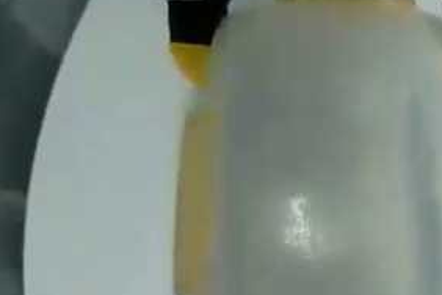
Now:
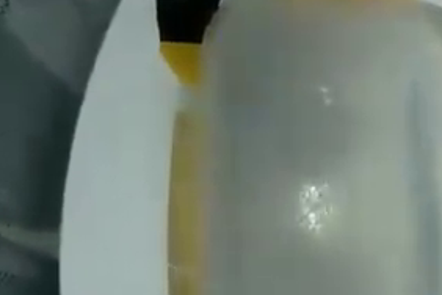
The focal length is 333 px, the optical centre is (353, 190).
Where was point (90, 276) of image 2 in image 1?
[85, 57]
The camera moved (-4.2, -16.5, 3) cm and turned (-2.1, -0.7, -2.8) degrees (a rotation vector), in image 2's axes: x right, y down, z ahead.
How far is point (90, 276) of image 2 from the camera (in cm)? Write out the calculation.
Match in image 1: (85, 57)
Lens distortion: too large to triangulate
Depth ~ 14.1 cm
